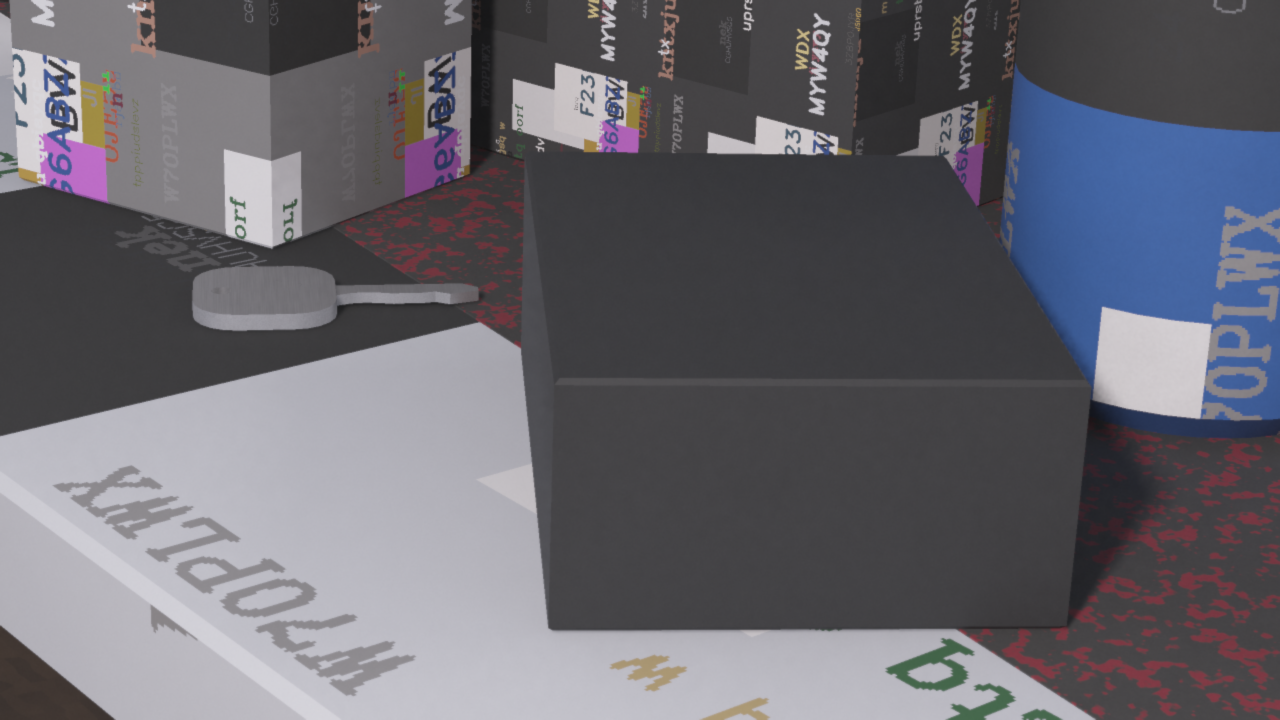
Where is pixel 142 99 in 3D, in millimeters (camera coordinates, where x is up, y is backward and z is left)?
(55, -557, 105)

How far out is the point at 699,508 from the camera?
38.5 cm

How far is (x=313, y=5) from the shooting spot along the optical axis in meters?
0.540

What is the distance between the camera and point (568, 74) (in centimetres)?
59.5

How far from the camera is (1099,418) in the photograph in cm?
47.6

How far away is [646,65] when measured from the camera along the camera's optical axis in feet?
1.898

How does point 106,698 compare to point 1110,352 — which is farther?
point 1110,352

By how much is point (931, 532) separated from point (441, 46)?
0.752 feet

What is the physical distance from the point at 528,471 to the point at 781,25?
0.145 metres

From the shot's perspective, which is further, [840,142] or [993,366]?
[840,142]

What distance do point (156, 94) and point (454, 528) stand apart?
169mm

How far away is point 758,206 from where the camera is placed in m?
0.455

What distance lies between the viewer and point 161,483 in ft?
1.434

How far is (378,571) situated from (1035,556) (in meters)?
0.101

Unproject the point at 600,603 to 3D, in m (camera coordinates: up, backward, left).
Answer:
(-0.036, -0.390, 0.006)

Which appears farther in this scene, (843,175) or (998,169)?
(998,169)

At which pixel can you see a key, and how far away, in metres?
(298, 297), 0.512 metres

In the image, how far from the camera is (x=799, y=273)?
0.423 m
